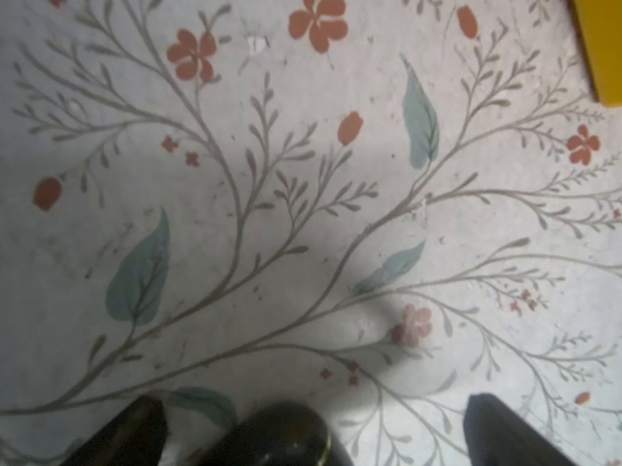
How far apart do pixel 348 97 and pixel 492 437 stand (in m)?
0.094

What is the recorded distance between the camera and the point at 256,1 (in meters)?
0.085

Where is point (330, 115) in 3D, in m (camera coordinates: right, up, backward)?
(0.006, 0.032, -0.094)

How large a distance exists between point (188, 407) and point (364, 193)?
8.2 cm

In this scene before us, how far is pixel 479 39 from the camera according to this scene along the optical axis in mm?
101

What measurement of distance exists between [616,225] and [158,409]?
0.175 metres

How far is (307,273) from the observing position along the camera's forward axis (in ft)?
0.329

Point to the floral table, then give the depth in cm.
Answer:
(299,192), 9.6 cm

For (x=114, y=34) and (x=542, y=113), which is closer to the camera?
(x=114, y=34)

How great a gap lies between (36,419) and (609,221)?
0.202m

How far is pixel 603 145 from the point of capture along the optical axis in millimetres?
119

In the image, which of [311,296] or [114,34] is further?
[311,296]

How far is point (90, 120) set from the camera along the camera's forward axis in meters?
0.081

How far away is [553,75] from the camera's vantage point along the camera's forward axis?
109 millimetres

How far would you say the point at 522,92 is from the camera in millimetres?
108

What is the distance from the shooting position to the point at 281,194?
9.5cm

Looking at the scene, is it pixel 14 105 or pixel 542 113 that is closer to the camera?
pixel 14 105

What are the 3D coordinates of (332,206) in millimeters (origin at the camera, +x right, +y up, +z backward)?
(7, 7, -99)
